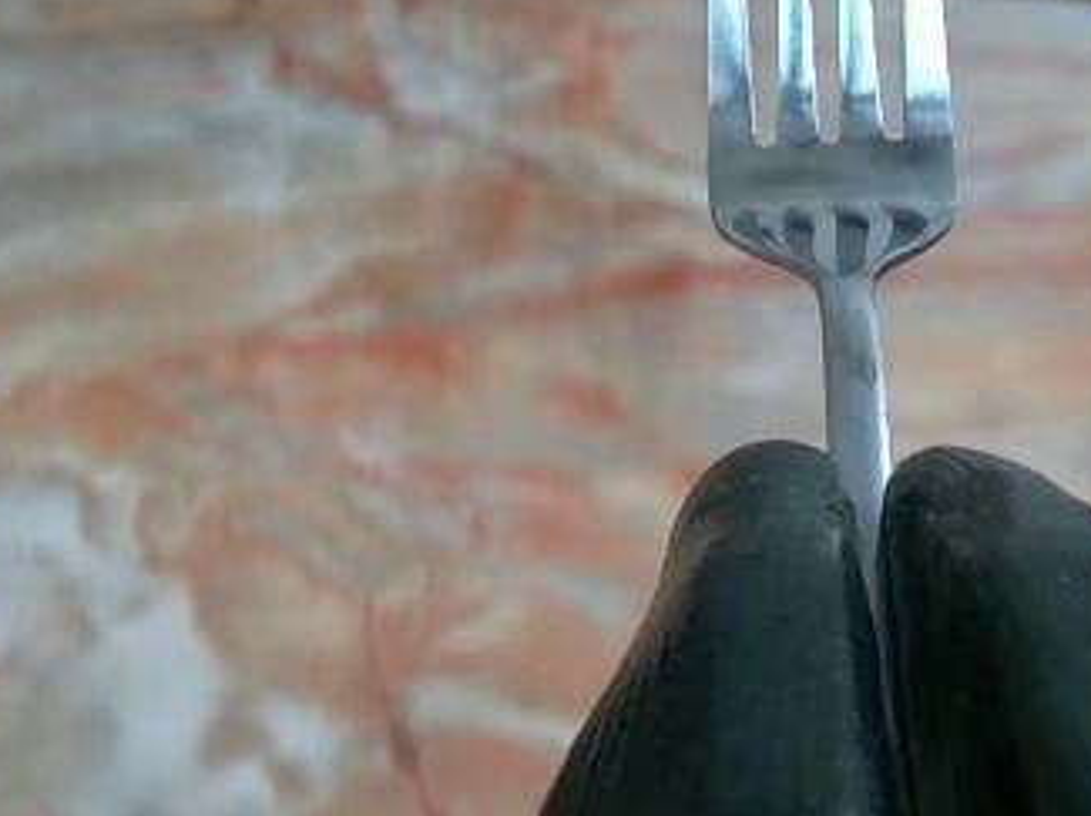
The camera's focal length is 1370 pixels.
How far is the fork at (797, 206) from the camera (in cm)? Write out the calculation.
Actual span ≈ 2.3 cm
Edges: (709, 206), (955, 206)
Apparent span = 955 - 709 = 246 px
Distance = focal length · actual span / apparent span = 1370 · 2.3 / 246 = 12.8 cm
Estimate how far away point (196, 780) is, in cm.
22.4
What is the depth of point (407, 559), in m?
0.277
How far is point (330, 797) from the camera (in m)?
0.222
